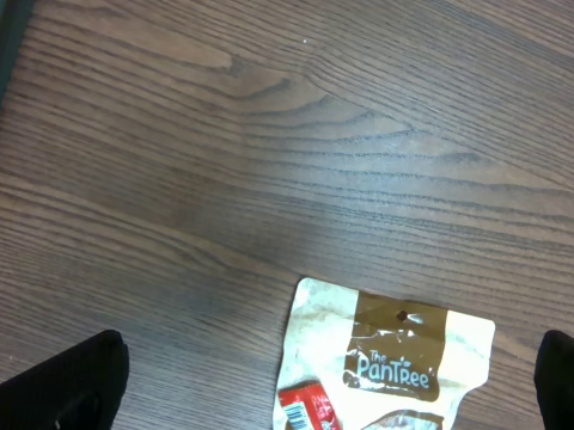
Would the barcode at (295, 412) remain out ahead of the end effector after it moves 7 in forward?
no
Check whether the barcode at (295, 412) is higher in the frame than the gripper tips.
No.
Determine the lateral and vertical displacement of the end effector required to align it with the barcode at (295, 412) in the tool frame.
The gripper should go 0.020 m left and 0.165 m down.
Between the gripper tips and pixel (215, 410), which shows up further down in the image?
Pixel (215, 410) is further down in the image.
